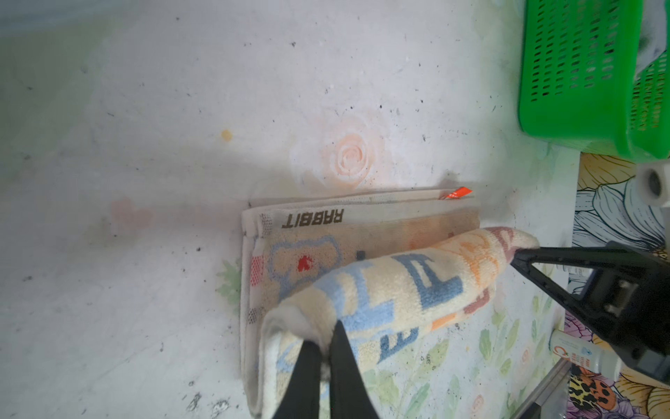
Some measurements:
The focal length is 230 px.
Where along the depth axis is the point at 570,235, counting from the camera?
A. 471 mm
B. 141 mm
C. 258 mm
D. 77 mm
A
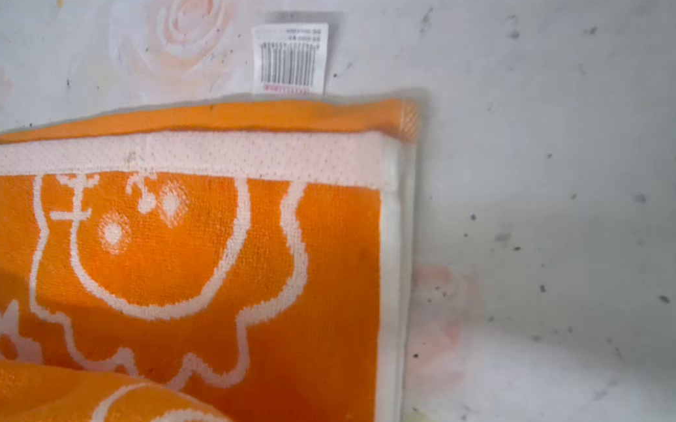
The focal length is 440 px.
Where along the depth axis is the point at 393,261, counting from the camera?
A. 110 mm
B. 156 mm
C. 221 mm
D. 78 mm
B
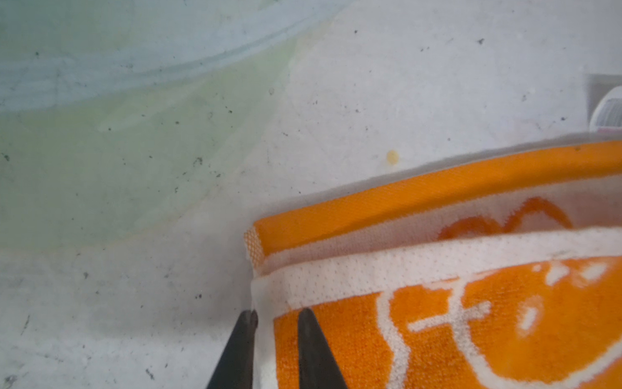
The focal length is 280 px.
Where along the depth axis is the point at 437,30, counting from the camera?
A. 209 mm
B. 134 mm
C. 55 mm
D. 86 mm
B
